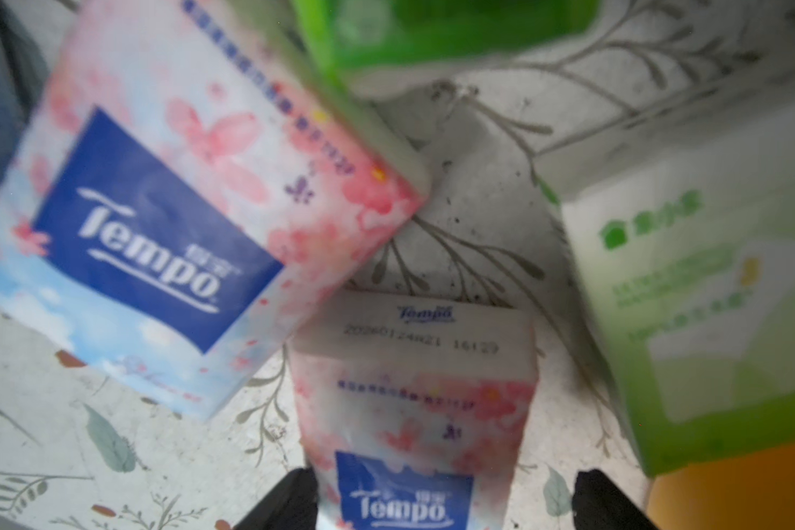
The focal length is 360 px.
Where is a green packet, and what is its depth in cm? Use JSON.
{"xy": [732, 206], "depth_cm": 6.0}
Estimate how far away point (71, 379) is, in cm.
11.3
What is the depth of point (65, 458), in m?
0.128
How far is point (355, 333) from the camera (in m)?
0.083
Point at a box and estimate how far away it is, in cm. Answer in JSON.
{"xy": [413, 374], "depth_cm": 7.6}
